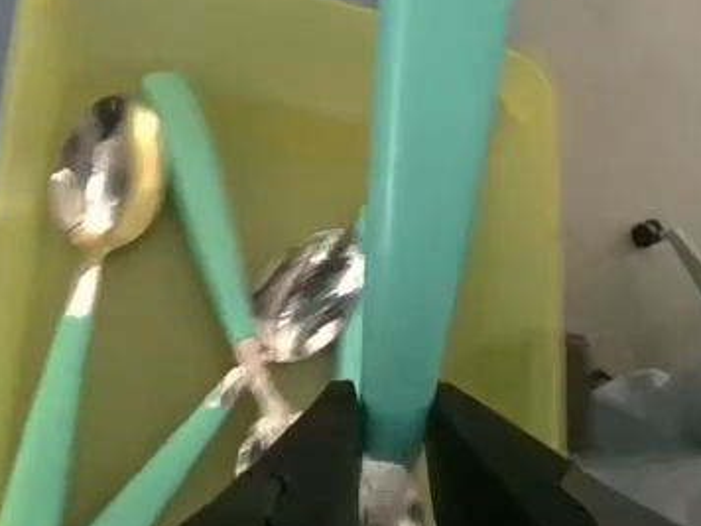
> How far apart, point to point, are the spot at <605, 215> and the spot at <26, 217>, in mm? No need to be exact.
1246 mm.
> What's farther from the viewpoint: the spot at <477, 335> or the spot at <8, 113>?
The spot at <477, 335>.
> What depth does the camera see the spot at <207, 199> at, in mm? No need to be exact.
241 mm.
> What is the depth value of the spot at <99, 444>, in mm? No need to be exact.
219 mm.
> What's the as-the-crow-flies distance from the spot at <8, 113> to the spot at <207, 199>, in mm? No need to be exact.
80 mm.
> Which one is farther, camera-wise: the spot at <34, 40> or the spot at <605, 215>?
The spot at <605, 215>.
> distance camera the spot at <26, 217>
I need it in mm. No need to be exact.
201 mm.
